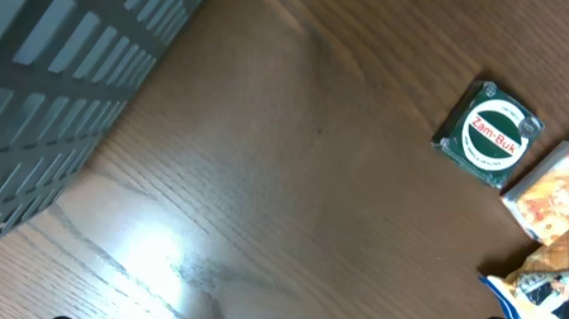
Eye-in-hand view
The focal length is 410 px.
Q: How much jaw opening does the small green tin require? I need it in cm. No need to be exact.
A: About 6 cm
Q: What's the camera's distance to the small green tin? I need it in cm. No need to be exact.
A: About 32 cm
